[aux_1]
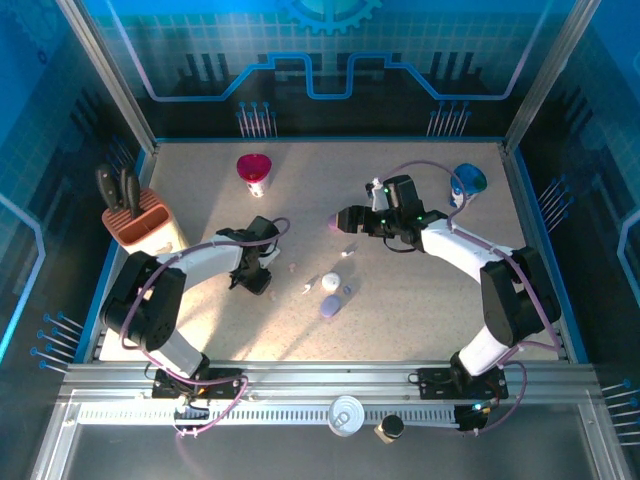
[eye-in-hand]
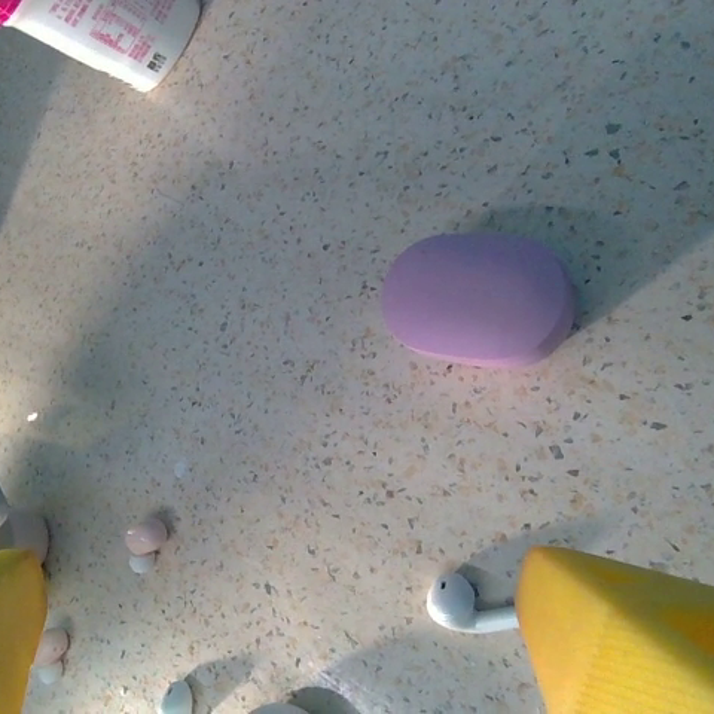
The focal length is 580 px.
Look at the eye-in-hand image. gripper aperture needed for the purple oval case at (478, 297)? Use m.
0.058 m
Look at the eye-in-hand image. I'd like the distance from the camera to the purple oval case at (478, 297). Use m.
0.178 m
